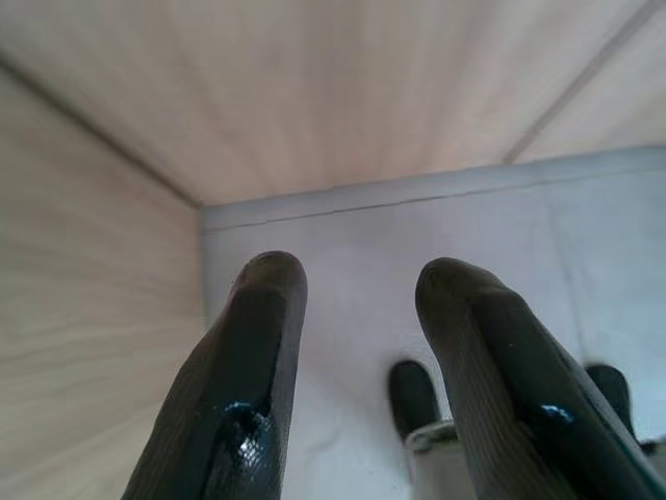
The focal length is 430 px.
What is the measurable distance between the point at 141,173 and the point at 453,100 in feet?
1.19

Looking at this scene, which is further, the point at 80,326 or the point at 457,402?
the point at 80,326

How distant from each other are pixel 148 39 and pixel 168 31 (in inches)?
0.61

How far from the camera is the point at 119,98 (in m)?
0.34

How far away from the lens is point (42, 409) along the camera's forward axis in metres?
0.31

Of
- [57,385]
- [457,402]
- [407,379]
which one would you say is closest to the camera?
[457,402]

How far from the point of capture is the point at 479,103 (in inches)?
17.15

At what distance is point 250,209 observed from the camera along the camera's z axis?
27.05 inches

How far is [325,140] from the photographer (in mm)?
479

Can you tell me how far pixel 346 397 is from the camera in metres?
0.64

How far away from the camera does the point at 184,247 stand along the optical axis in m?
0.64

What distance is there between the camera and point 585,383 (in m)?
0.06

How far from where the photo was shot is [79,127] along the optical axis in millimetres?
381

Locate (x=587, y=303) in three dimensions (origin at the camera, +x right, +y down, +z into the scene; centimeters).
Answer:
(38.2, 8.6, 63.8)

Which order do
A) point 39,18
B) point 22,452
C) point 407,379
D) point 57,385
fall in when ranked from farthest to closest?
point 407,379 → point 57,385 → point 22,452 → point 39,18

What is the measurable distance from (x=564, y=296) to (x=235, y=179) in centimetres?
51.5

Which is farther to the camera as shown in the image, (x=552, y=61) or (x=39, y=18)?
(x=552, y=61)

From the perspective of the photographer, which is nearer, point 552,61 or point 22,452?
point 22,452

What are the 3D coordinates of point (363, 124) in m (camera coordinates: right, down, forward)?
(0.030, -0.130, 0.450)

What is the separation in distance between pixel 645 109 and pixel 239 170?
0.50 metres

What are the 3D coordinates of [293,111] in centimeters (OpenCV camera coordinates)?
(-3.9, -12.8, 40.2)

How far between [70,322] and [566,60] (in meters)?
0.48

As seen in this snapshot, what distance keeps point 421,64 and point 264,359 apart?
341 millimetres
